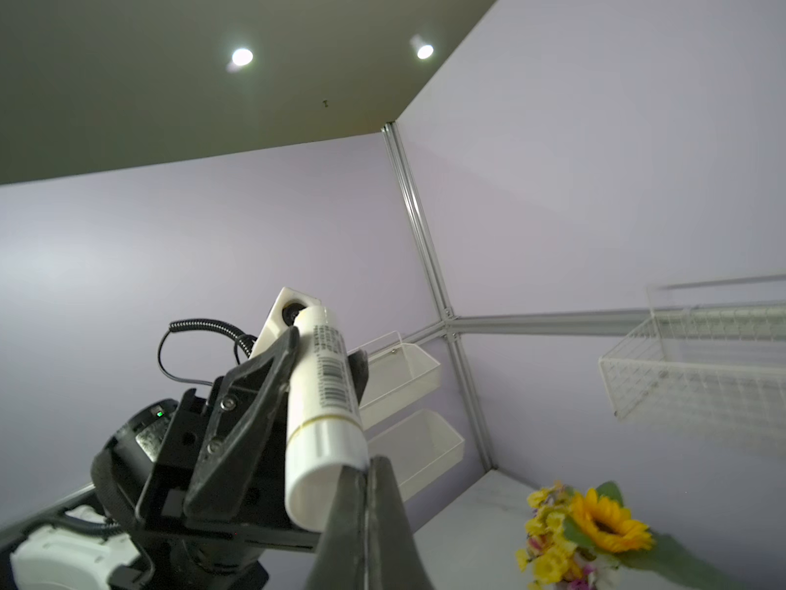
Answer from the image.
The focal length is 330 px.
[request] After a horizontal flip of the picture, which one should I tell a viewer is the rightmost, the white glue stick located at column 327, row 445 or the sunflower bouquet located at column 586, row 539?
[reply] the white glue stick
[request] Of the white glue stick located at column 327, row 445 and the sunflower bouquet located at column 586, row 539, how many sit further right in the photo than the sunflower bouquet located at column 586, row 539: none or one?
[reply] none
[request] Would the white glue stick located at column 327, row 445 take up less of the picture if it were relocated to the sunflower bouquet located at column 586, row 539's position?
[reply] yes
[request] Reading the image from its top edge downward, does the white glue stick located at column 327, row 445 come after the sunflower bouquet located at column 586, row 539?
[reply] no
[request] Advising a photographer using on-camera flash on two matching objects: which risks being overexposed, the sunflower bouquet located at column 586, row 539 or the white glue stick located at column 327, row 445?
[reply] the white glue stick
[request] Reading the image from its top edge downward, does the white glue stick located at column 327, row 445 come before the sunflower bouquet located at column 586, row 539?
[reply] yes
